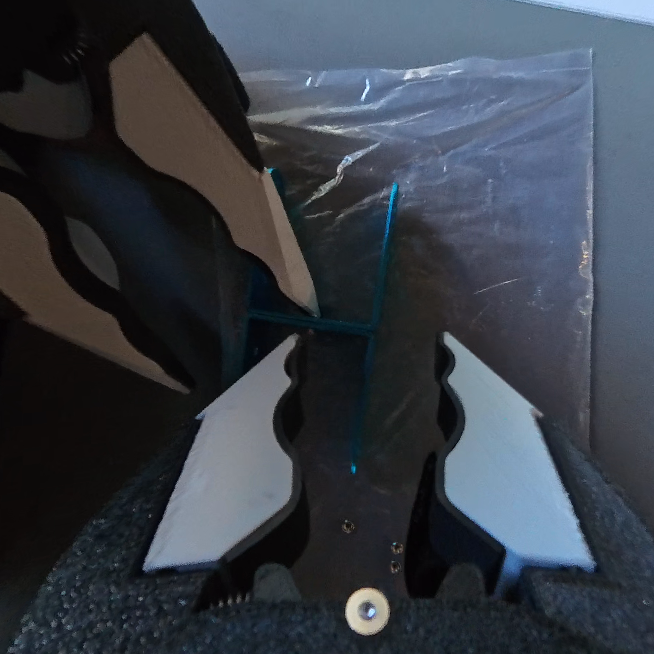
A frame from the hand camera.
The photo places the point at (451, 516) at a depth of six centimetres.
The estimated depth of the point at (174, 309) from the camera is twenty centimetres.
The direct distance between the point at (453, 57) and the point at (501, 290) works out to eleven centimetres.
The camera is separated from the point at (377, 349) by eighteen centimetres.
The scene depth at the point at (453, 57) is eighteen centimetres.
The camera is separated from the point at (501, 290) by seventeen centimetres.
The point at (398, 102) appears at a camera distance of nineteen centimetres.
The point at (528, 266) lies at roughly seventeen centimetres from the camera.
